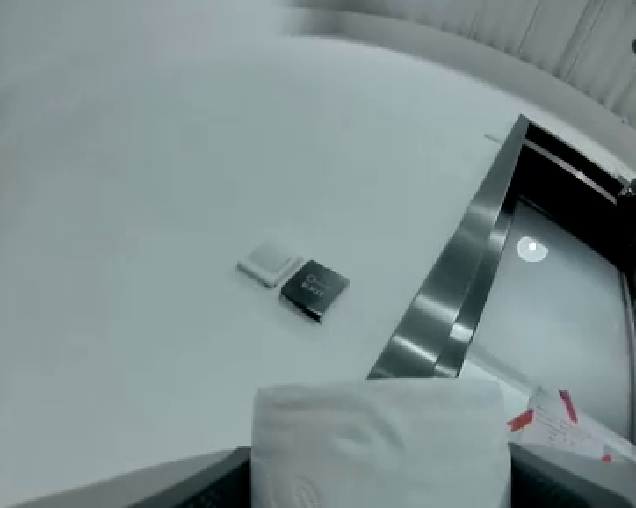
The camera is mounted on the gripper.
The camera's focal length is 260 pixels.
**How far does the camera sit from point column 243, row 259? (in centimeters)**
50.9

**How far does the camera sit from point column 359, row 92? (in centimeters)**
127.8

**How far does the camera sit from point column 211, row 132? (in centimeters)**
89.0

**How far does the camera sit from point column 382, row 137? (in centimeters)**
90.9

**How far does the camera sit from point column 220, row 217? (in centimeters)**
59.3

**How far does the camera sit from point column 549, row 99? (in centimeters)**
229.1

